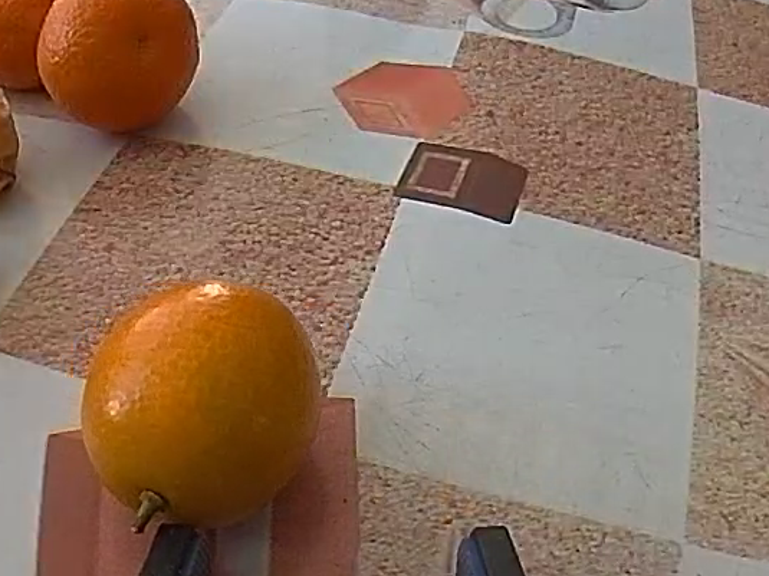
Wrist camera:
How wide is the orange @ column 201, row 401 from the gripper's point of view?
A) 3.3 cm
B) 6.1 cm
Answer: A
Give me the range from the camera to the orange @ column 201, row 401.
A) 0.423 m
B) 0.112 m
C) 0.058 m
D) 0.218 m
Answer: B
